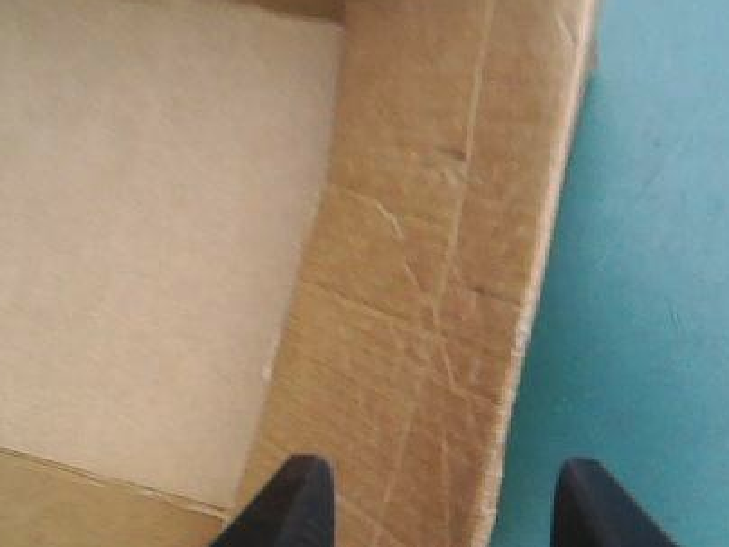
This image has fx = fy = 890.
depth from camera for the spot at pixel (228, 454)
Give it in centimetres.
29 cm.
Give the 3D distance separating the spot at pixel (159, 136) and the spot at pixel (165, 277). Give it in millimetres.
46 mm.
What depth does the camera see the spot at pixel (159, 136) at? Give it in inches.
12 in.
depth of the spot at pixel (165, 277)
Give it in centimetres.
30 cm.
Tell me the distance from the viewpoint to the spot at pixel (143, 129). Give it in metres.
0.30 m.
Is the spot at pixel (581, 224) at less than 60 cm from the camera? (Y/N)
Y.
